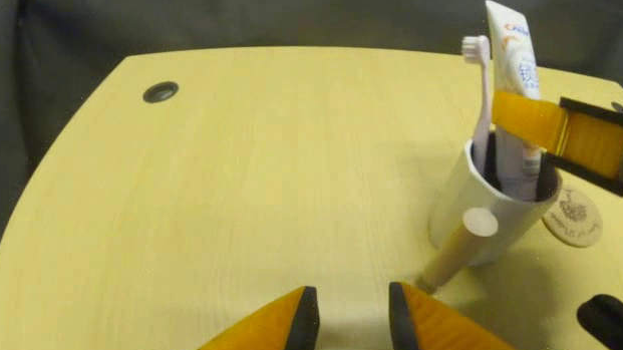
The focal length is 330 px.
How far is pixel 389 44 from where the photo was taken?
22.67 inches

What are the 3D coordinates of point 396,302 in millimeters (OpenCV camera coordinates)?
(36, 65, 127)

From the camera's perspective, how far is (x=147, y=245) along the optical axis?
0.26 metres

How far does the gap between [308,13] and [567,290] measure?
25.30 inches

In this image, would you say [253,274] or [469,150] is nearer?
[469,150]

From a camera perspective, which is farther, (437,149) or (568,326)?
(437,149)

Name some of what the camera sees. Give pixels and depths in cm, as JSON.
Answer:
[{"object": "round coaster", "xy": [573, 217], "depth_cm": 28.2}, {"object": "white cup", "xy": [483, 214], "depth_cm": 17.0}, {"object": "toothpaste", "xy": [512, 62], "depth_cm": 17.2}, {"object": "toothbrush", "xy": [485, 119], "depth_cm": 21.1}, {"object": "pale wood-grain counter", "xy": [226, 188], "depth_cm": 31.3}]

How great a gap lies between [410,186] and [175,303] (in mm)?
263

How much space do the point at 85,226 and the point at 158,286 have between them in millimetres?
122

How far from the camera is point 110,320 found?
0.20m

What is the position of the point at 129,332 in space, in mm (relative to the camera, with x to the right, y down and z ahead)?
(-154, 150, 201)

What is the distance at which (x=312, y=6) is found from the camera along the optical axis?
1.739 ft

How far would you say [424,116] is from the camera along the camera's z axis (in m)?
0.41

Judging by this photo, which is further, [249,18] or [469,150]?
[249,18]

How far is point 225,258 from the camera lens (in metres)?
0.26

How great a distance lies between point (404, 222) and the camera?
29.2 cm

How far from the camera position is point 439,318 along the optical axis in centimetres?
10.8

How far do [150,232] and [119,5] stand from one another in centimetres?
61.1
